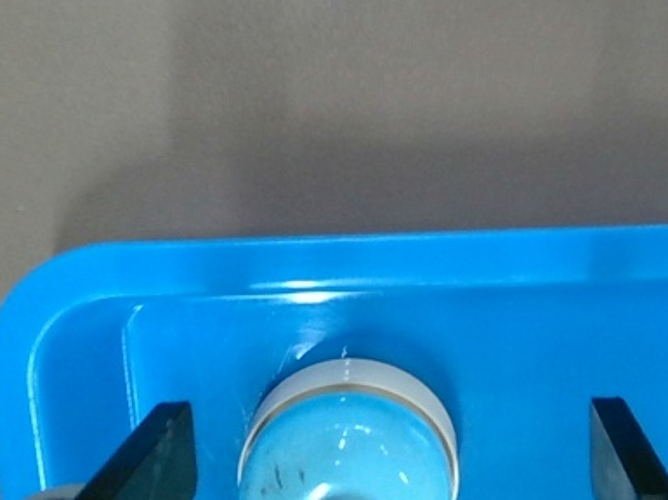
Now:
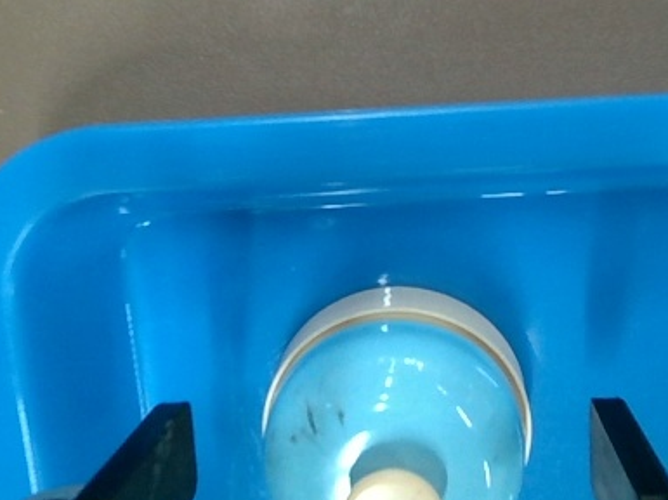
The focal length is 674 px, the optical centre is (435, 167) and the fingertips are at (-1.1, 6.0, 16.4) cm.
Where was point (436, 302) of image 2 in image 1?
[384, 375]
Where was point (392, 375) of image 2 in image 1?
[345, 439]
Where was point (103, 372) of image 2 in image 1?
[105, 427]
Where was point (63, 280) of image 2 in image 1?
[76, 358]
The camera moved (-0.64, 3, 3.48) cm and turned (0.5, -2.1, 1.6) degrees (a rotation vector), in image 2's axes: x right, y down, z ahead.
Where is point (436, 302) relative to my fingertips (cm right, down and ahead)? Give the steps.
Match in image 1: (384, 375)
Lens distortion: small
Without the rotation = (384, 375) rotated by (-0.5, 2.1, -1.6) degrees = (415, 382)
Shift in y = 382 - 302 = 80 px
Pixels from centre = 382 - 167 = 215 px
Depth = (focal length · move down - pixels from centre · move ahead) / shift = (674 · 3 - 215 · 3.48) / 80 = (2022 - 748.2) / 80 = 1273.8 / 80 = 15.9 cm
Right of the camera = (x - centre x) · depth / focal length = (436 - 435) · 15.9 / 674 = 0.0 cm
Down from the camera = (y - centre y) · depth / focal length = (302 - 167) · 15.9 / 674 = 3.2 cm
From the fingertips = (right, down, depth) - fingertips = (0.0, 3.2, 15.9) - (-1.1, 6.0, 16.4) = (1.1, -2.8, -0.5) cm
Would closing now pinch that exact spot? no
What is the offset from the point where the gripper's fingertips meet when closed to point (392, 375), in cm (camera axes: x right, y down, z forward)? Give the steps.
Match in image 1: (345, 439)
Lens distortion: small
Without the rotation = (345, 439) rotated by (-0.5, 2.1, -1.6) degrees = (377, 447)
Shift in y = 447 - 375 = 72 px
Pixels from centre = 447 - 167 = 280 px
Depth = (focal length · move down - pixels from centre · move ahead) / shift = (674 · 3 - 280 · 3.48) / 72 = (2022 - 974.4) / 72 = 1047.6 / 72 = 14.5 cm
Right of the camera = (x - centre x) · depth / focal length = (392 - 435) · 14.5 / 674 = -0.9 cm
Down from the camera = (y - centre y) · depth / focal length = (375 - 167) · 14.5 / 674 = 4.5 cm
From the fingertips = (right, down, depth) - fingertips = (-0.9, 4.5, 14.5) - (-1.1, 6.0, 16.4) = (0.2, -1.5, -1.9) cm
Would closing now pinch that exact spot? maybe
